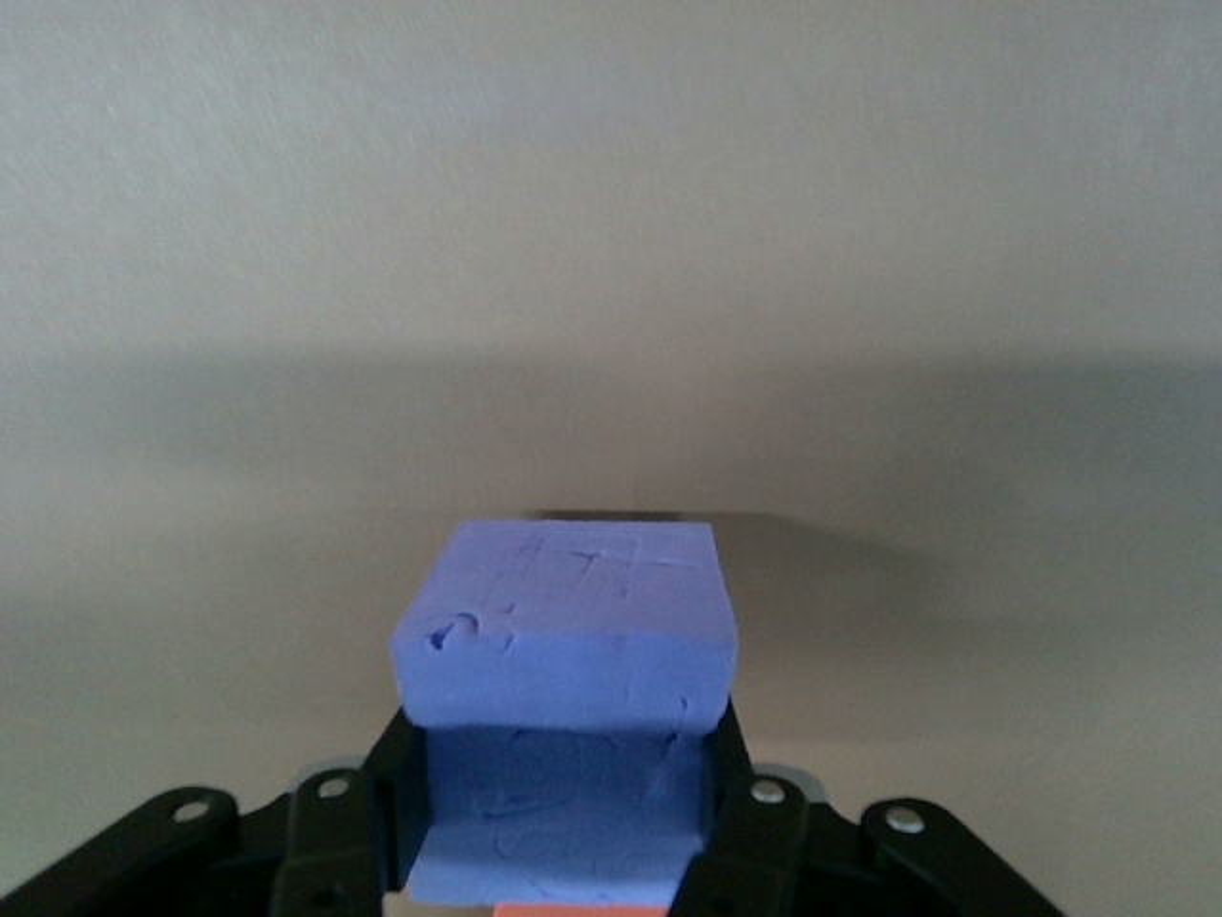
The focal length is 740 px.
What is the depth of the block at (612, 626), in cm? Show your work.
Physical size ≈ 5.8 cm
Edges: (402, 623), (734, 629)
Size in pixels = √((734 - 402)² + (629 - 623)²) = 332 px
Distance = focal length · physical size / size in pixels = 740 · 5.8 / 332 = 12.9 cm
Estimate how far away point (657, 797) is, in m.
0.132
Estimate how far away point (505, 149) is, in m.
0.179
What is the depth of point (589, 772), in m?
0.131
